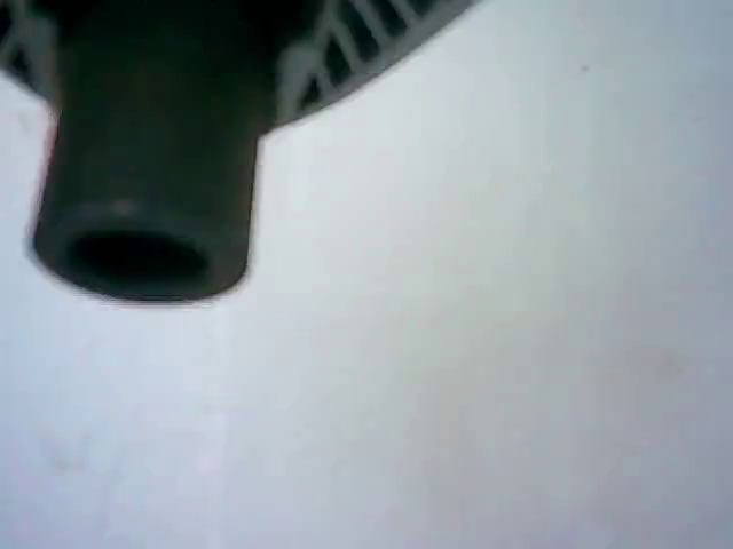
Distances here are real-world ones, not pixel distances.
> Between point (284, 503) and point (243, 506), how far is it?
2.1 cm
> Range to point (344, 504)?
26.2 cm
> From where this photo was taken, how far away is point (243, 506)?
26.2 cm
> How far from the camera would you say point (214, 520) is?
26.1 cm
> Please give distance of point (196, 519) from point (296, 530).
5.0 cm
